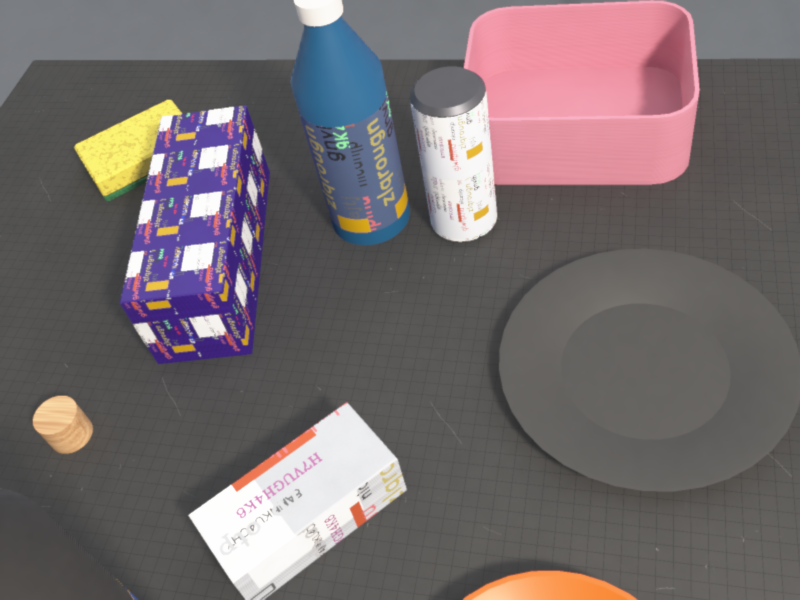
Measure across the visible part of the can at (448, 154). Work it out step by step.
True size ~ 5.0 cm
Opposite edges: (420, 158), (490, 150)
Size in the image = sqrt((490 - 420)**2 + (158 - 150)**2) = 70 px
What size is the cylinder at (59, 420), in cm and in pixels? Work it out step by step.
True size ~ 4.1 cm
Opposite edges: (43, 403), (82, 445)
Size in the image = sqrt((82 - 43)**2 + (445 - 403)**2) = 57 px
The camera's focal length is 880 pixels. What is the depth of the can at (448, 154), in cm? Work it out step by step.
Depth = focal length * true size / size in the image = 880 * 5.0 / 70 = 62.9 cm
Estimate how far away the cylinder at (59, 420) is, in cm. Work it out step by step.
Depth = focal length * true size / size in the image = 880 * 4.1 / 57 = 63.3 cm
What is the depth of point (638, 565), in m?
0.52
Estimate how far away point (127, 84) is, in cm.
89.8
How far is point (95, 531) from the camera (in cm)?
58.5
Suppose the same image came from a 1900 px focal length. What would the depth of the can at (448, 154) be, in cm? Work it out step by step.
Depth = focal length * true size / size in the image = 1900 * 5.0 / 70 = 135.7 cm
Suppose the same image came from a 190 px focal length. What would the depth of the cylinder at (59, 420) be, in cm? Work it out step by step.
Depth = focal length * true size / size in the image = 190 * 4.1 / 57 = 13.7 cm
